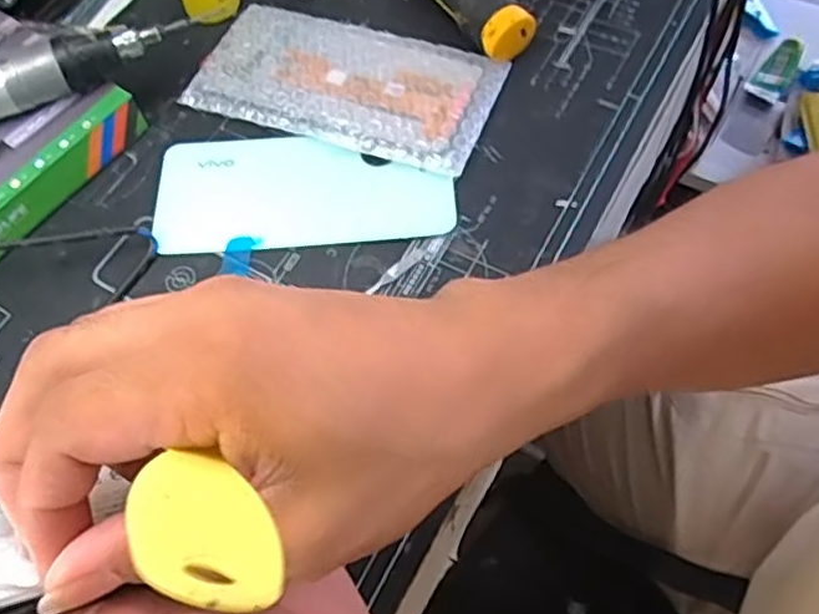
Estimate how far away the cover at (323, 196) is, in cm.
40.7
